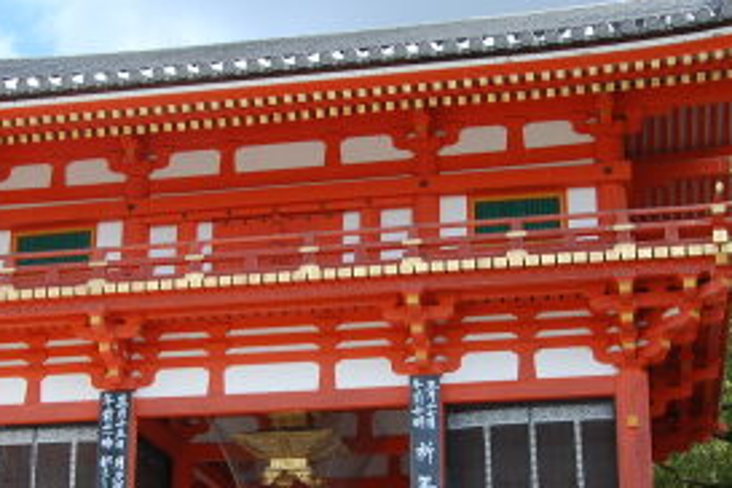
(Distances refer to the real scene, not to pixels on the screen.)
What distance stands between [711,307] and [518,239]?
2.34m

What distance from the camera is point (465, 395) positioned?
15.4 m

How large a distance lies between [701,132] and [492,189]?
2.73 meters

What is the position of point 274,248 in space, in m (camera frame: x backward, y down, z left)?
(-16.98, 0.05, 1.06)

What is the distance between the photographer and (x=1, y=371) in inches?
646

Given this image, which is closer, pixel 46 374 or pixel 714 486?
pixel 46 374

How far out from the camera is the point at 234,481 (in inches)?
774

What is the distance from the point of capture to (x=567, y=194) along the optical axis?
54.4 feet

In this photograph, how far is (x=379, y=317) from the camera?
15.9m

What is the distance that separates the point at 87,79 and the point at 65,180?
2.06 meters

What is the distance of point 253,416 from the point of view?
1753 centimetres

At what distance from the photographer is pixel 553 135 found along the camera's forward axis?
55.2 feet

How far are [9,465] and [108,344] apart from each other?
184cm

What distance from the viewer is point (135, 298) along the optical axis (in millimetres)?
15534

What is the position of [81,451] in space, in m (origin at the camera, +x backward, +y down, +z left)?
(-16.00, 2.31, 3.16)

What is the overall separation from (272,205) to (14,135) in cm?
306

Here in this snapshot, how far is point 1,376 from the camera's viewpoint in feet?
53.9

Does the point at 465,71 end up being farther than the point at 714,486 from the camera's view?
No

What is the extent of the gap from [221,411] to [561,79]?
5127 millimetres

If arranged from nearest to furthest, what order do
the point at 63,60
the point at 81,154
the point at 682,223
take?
the point at 682,223 → the point at 81,154 → the point at 63,60

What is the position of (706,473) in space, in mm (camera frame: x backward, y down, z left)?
(-23813, 3743, -5554)

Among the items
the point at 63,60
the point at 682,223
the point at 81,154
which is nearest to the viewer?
the point at 682,223

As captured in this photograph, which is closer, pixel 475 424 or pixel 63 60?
pixel 475 424
